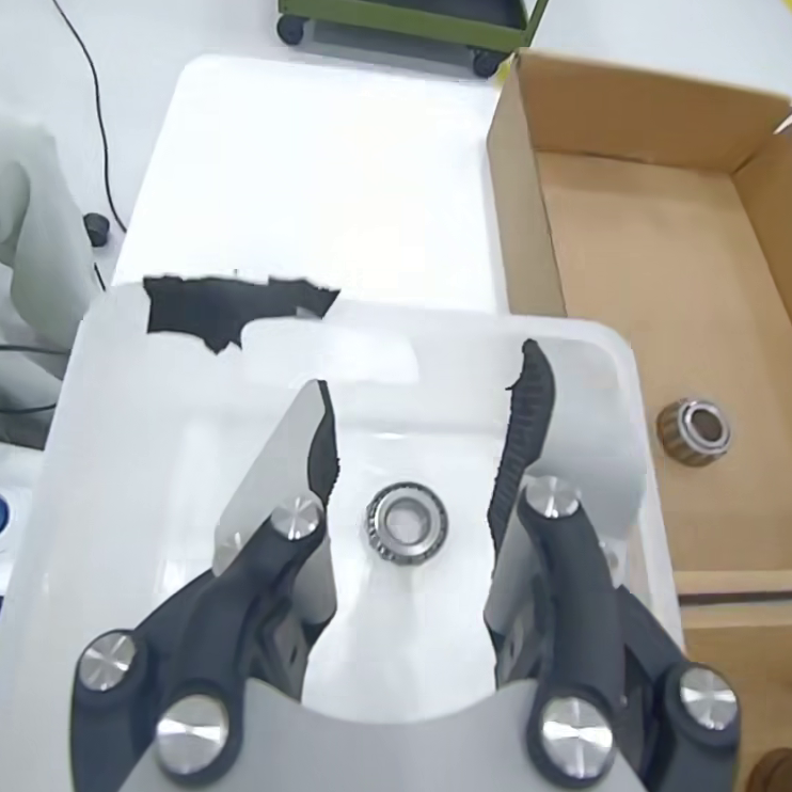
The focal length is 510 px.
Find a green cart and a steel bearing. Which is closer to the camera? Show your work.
Green cart: pixel (414, 2), depth ≈ 121.7 cm
Steel bearing: pixel (406, 520), depth ≈ 23.9 cm
Compare the depths: 23.9 < 121.7
Closer: steel bearing
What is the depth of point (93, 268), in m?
0.681
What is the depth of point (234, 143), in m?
0.340
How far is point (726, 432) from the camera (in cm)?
26.8
